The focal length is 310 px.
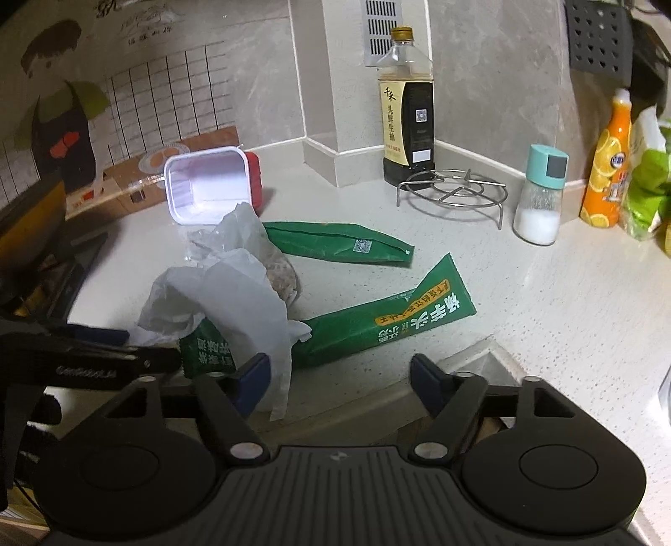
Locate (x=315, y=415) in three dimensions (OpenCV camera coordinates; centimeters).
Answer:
(-1.4, 8.6, 20.0)

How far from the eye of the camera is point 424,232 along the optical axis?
0.373 meters

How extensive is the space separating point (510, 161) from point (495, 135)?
0.047m

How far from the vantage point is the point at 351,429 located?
19.7cm

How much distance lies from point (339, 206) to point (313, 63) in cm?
28.5

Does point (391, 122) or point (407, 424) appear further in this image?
point (391, 122)

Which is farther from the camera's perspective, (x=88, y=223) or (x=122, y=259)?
(x=88, y=223)

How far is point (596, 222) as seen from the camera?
0.350 meters

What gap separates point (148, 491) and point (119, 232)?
2.035 ft

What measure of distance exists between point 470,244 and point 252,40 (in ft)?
1.869

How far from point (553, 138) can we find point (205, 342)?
17.96 inches

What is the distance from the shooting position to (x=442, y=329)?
0.249m

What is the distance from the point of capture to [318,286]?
31.0 centimetres

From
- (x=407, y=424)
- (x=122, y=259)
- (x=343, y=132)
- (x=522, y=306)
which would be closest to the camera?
(x=407, y=424)

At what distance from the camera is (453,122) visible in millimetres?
464

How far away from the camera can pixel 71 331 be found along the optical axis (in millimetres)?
183

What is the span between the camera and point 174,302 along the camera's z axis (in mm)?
190

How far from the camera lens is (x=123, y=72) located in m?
0.409

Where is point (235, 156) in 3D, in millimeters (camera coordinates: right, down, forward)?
(-146, -188, 415)

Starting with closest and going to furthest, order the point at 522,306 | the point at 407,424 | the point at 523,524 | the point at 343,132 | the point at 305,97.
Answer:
the point at 523,524
the point at 407,424
the point at 522,306
the point at 343,132
the point at 305,97

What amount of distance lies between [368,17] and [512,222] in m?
0.396

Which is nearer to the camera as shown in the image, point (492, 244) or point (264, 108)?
point (492, 244)

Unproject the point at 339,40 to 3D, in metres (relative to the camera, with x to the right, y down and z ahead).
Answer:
(0.006, -0.385, 0.385)
